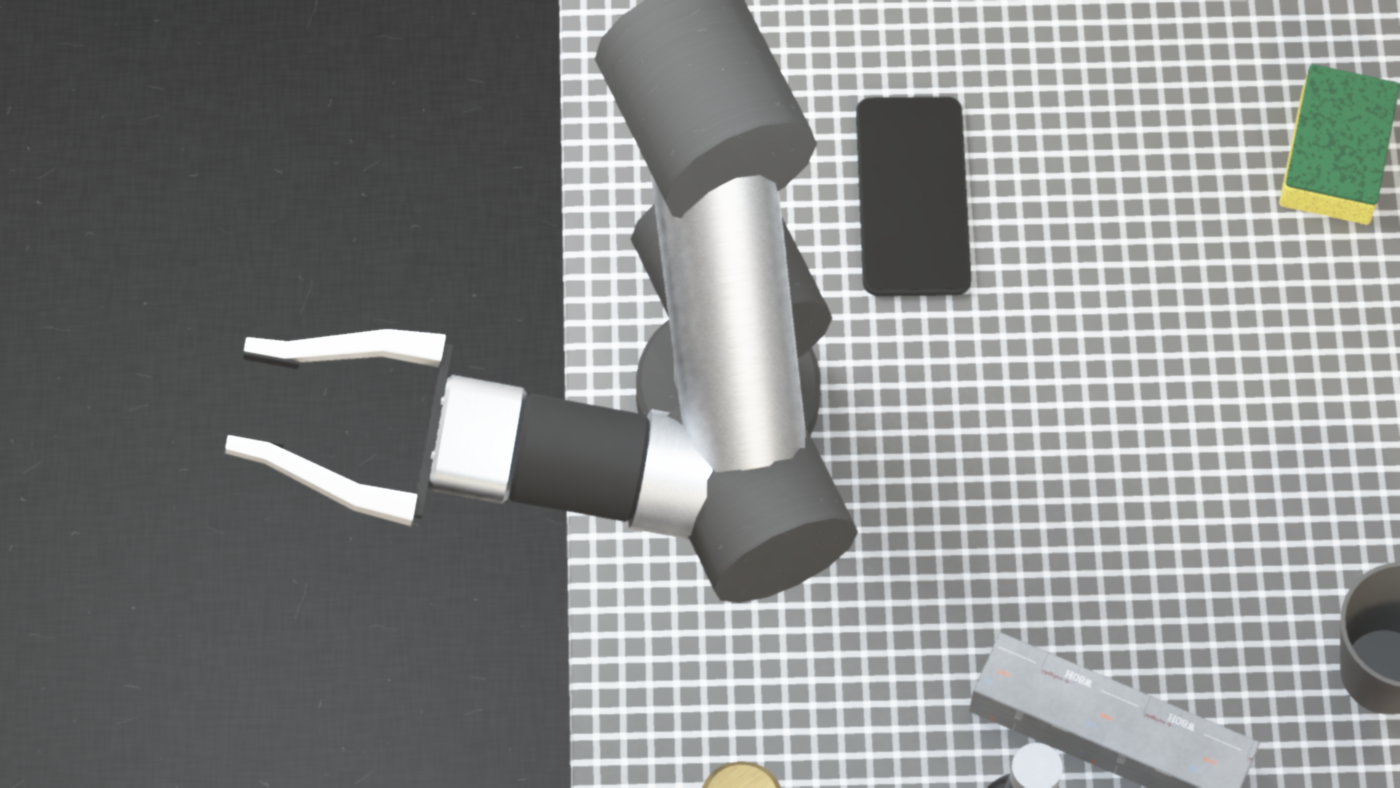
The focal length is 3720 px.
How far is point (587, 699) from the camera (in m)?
2.485
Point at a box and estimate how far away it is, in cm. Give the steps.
Location: (1106, 721)
Opposite edges: (982, 671), (1243, 782)
Size in pixels = sqrt((1243 - 982)^2 + (782 - 671)^2) = 284 px
True size ≈ 18.4 cm
Distance from the camera = focal length * true size / size in pixels = 3720 * 18.4 / 284 = 241.0 cm
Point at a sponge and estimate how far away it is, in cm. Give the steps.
Location: (1340, 144)
Opposite edges: (1325, 215), (1354, 73)
Size in pixels = sqrt((1354 - 1325)^2 + (215 - 73)^2) = 145 px
True size ≈ 10.7 cm
Distance from the camera = focal length * true size / size in pixels = 3720 * 10.7 / 145 = 274.5 cm
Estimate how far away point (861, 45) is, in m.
2.703
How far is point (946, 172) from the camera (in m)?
2.649
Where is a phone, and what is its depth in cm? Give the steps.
Location: (913, 196)
Opposite edges: (859, 198), (966, 194)
Size in pixels = sqrt((966 - 859)^2 + (198 - 194)^2) = 107 px
True size ≈ 7.6 cm
Distance from the camera = focal length * true size / size in pixels = 3720 * 7.6 / 107 = 264.2 cm
